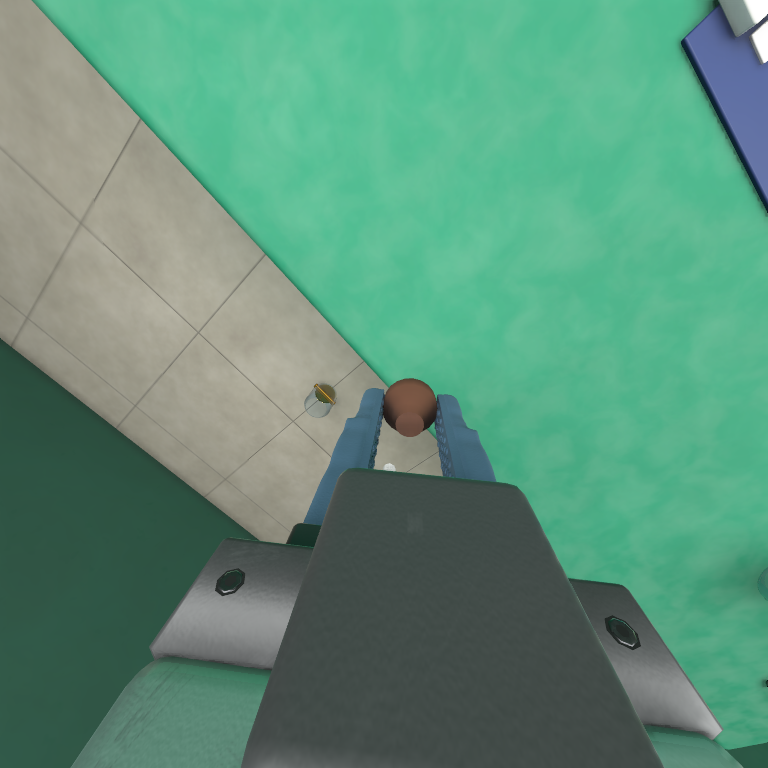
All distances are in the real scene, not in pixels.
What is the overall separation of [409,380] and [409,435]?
3.1cm

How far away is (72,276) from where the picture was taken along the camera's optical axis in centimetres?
107.4

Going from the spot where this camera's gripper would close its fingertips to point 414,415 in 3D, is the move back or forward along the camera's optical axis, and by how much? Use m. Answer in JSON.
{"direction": "back", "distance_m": 0.027}

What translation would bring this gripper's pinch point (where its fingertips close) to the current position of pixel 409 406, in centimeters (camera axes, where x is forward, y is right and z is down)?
(-2.5, -0.2, -0.1)

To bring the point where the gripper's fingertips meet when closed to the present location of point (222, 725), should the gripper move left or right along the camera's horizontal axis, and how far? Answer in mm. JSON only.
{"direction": "left", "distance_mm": 34}

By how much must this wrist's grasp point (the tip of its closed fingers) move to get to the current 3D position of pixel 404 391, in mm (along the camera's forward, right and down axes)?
(-18, -4, -8)

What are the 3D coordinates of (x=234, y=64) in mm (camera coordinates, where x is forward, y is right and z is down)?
(239, -124, -264)

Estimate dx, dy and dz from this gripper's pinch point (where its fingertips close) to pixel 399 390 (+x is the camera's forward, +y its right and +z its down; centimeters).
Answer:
(-1.6, -0.7, -0.9)

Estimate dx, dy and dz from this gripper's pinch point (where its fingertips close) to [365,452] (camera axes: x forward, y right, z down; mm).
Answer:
(-60, -22, 14)

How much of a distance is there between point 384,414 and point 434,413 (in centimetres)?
2.7

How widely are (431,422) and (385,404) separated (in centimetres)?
2.6

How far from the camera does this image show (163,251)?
1014 millimetres

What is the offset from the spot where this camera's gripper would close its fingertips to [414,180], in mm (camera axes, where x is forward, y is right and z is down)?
(91, 12, -194)

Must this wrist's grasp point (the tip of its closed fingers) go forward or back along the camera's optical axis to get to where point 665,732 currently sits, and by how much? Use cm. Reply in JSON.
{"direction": "back", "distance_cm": 13.0}

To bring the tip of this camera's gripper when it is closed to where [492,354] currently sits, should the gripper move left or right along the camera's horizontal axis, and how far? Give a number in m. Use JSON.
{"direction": "right", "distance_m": 0.102}

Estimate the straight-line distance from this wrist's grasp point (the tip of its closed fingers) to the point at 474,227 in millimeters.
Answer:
199

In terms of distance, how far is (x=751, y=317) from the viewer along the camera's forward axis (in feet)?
0.911

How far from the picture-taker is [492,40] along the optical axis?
221mm

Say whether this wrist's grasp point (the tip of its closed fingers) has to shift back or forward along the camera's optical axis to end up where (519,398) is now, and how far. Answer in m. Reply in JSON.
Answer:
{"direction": "forward", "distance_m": 0.159}

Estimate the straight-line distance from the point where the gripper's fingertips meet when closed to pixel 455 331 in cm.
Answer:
16.5
